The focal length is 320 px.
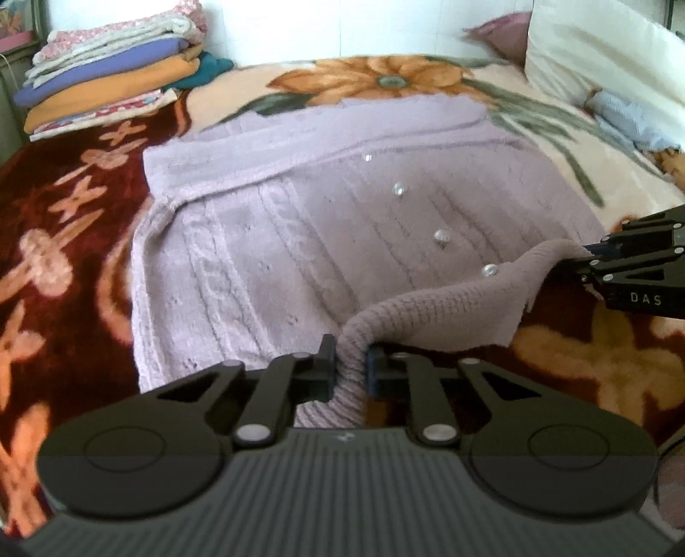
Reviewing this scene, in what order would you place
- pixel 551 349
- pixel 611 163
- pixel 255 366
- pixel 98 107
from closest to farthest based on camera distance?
pixel 255 366 → pixel 551 349 → pixel 611 163 → pixel 98 107

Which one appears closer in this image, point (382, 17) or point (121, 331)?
point (121, 331)

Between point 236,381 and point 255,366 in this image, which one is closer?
point 236,381

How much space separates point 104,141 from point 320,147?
0.463 m

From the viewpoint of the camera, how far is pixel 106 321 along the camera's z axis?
17.7 centimetres

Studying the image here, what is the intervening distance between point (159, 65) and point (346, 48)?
565 mm

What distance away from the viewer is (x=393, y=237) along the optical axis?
234mm

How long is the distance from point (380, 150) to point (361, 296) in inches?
7.37

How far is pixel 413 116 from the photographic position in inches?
14.78

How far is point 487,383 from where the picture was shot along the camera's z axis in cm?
7.7

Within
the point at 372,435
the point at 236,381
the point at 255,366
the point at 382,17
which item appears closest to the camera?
the point at 372,435

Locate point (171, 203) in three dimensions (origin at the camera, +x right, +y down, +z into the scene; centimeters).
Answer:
(-15.4, -5.3, 24.4)

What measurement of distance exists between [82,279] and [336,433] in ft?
0.878

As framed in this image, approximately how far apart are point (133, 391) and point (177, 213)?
16.0cm

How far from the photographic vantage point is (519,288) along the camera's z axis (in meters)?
0.164

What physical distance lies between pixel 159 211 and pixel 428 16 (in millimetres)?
1014

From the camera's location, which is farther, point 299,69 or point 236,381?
point 299,69

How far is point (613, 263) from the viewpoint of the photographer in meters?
0.145

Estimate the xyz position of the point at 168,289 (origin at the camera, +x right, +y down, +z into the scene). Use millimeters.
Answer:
(-122, 17, 192)

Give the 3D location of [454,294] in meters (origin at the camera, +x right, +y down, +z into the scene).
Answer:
(0.052, 0.015, 0.151)

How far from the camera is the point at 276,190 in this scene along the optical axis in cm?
27.3

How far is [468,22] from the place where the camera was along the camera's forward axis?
0.801 meters

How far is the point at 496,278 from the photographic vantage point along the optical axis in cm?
16.2
